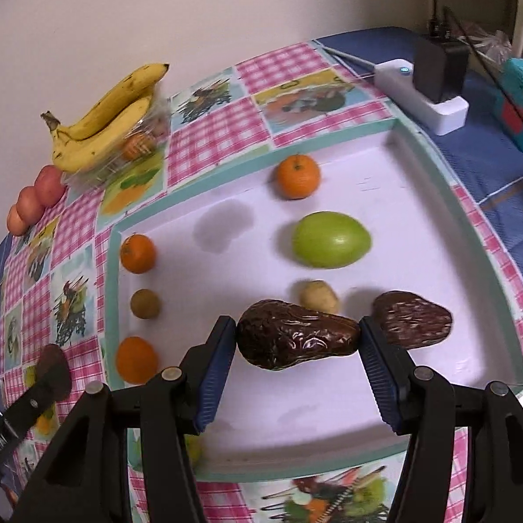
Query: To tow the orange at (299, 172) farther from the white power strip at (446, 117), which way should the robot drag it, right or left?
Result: left
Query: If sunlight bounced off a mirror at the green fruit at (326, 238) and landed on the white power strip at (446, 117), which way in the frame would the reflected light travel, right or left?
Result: right
